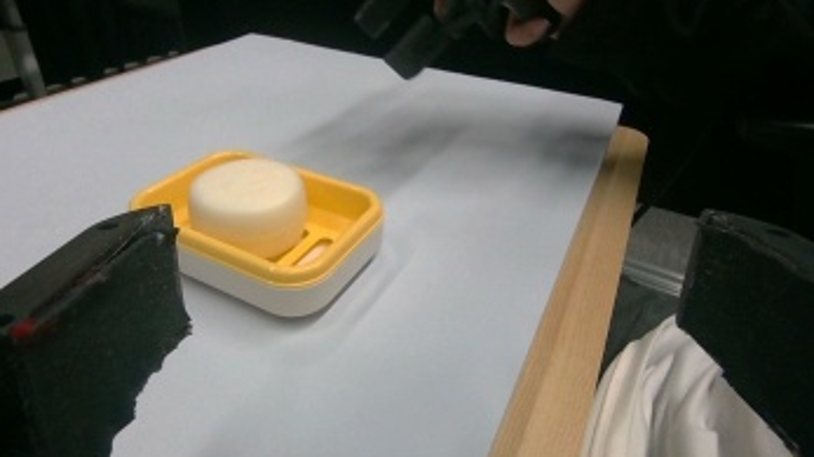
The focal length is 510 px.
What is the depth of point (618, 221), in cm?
39.2
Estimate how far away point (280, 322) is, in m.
0.26
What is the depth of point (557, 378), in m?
0.27
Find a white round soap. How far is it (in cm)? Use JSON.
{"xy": [249, 191], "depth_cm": 28.1}
